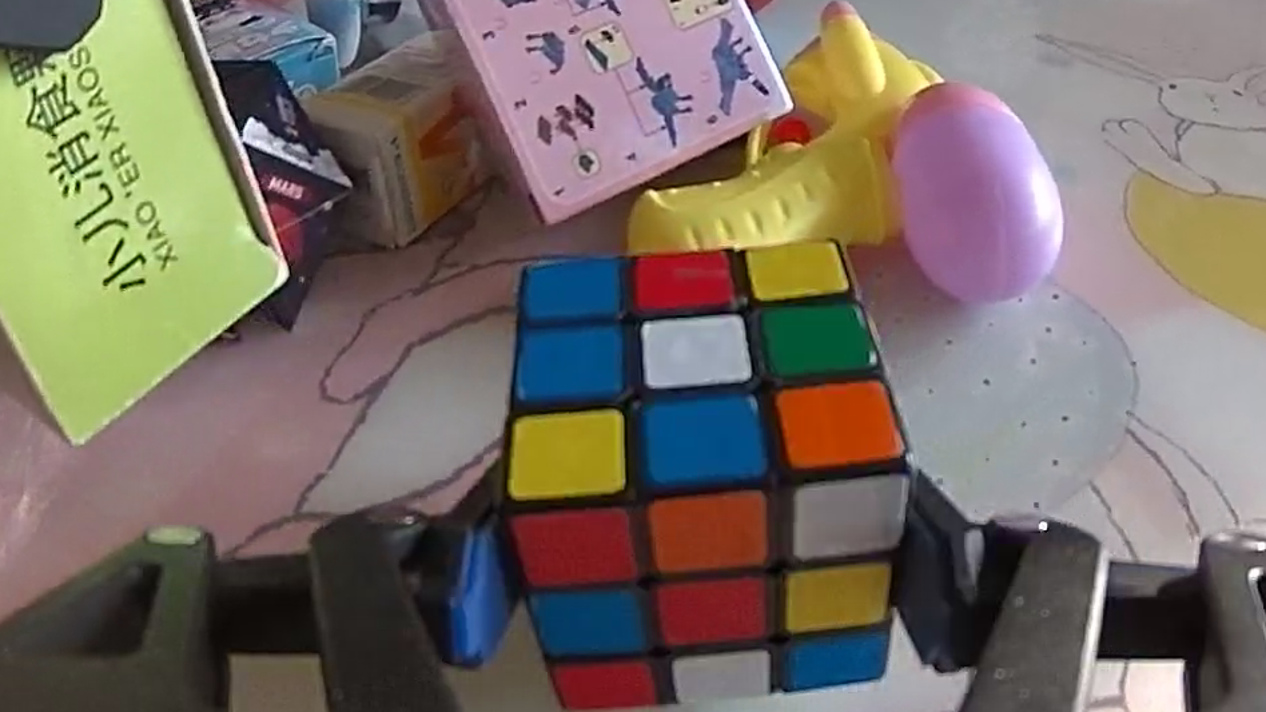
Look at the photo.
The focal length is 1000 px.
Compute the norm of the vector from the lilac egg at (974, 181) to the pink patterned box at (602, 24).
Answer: About 90 millimeters
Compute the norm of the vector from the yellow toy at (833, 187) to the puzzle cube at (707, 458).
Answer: About 133 millimeters
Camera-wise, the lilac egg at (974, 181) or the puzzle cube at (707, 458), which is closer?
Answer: The puzzle cube
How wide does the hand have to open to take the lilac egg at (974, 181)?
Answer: About 36 millimeters
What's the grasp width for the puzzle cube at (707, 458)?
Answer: About 44 millimeters
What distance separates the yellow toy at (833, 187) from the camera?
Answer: About 230 millimeters
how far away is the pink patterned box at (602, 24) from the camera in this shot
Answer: About 219 millimeters
